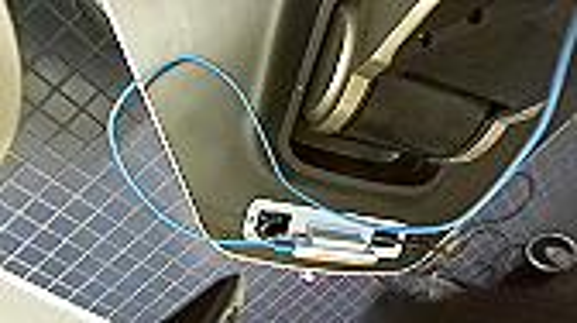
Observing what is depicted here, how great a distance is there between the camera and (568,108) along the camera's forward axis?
17.17 inches

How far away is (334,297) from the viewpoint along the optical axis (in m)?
0.914

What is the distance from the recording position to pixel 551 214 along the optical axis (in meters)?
1.009

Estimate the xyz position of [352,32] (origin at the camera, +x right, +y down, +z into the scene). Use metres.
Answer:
(0.054, -0.111, 0.246)

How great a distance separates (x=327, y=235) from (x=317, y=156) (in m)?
0.095

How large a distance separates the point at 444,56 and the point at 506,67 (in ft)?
0.146

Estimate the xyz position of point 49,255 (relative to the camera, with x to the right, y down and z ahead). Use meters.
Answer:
(-0.510, 0.187, 0.663)

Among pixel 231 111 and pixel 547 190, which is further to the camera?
pixel 547 190

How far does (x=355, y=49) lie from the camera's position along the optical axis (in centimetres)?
24.2

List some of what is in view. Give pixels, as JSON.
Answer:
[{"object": "blue cable", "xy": [190, 60]}]

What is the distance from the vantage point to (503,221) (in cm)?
97.7

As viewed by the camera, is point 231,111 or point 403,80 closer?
point 403,80

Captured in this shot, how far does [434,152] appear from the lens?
31.0 cm

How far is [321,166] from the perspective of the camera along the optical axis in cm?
34.2

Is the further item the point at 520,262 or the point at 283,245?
the point at 520,262

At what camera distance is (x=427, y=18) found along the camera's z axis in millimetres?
195

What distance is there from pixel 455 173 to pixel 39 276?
84.7 centimetres

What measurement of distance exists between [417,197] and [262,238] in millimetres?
211
